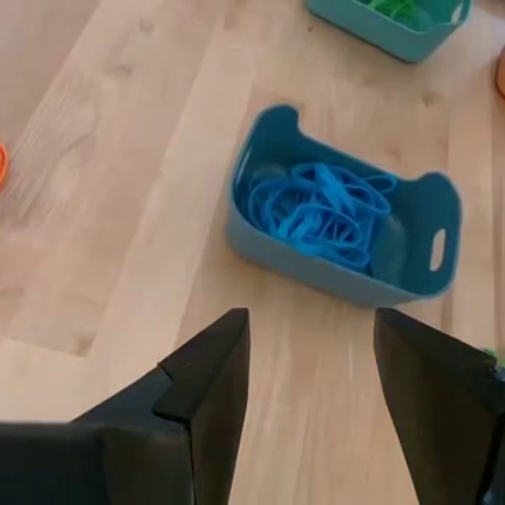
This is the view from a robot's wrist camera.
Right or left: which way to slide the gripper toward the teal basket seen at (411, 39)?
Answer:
right
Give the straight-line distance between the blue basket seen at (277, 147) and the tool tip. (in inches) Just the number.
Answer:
9.6
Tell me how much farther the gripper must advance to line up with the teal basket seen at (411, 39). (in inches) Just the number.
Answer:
14.5
